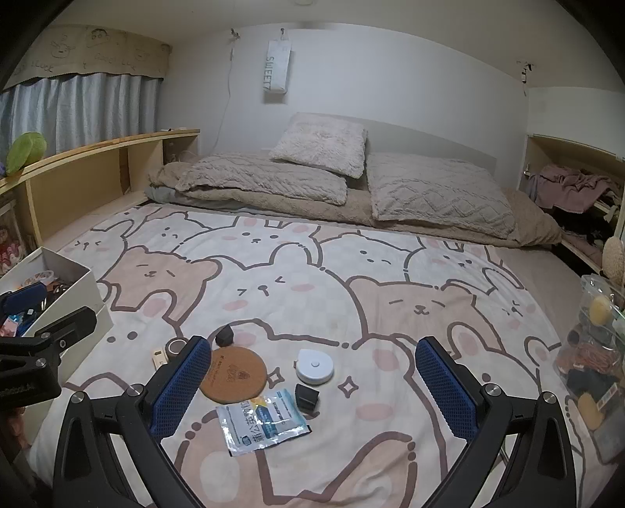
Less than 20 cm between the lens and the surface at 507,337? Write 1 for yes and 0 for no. 0
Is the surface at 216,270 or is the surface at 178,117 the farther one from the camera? The farther one is the surface at 178,117.
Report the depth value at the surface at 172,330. Depth: 34.6 cm.
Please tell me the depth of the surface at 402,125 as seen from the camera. Estimated at 101.7 cm.
